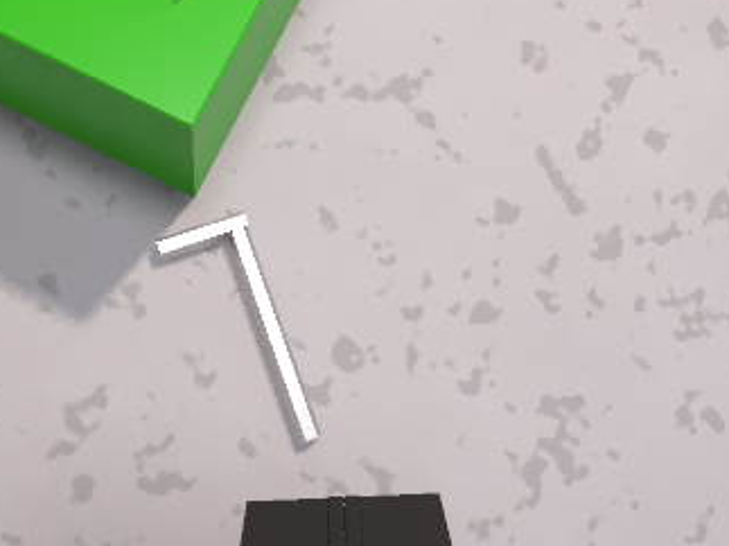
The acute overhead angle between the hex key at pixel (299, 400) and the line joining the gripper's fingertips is 72 degrees.
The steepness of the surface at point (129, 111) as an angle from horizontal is 90 degrees.
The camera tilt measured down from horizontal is 76 degrees.
